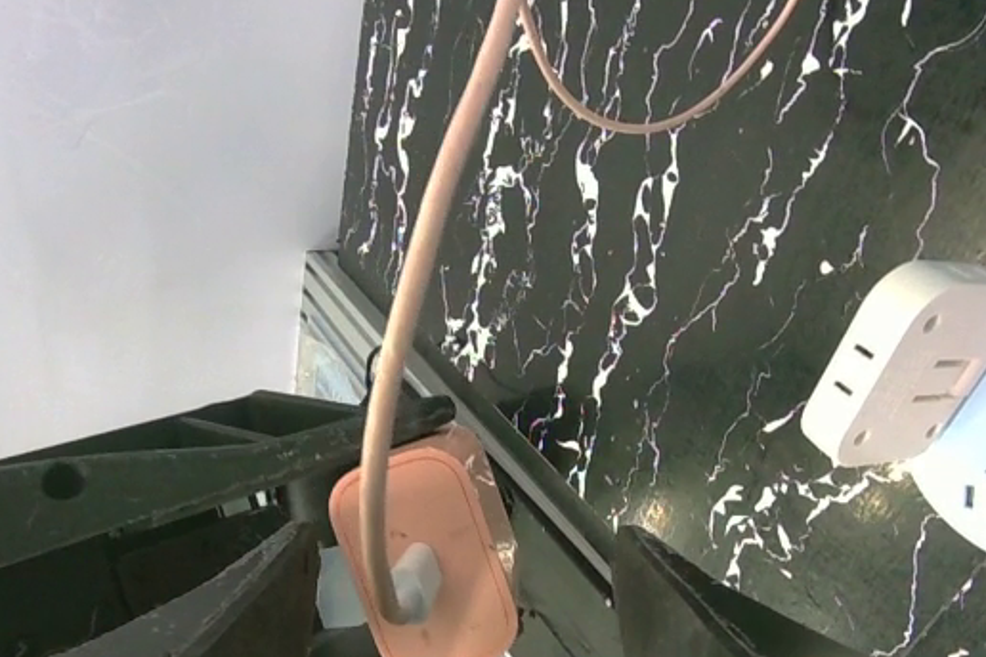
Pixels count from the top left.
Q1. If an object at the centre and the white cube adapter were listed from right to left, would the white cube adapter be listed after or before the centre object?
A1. before

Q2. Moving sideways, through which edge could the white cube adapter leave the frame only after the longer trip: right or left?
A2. left

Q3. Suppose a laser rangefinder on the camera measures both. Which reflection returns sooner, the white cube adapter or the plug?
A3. the plug

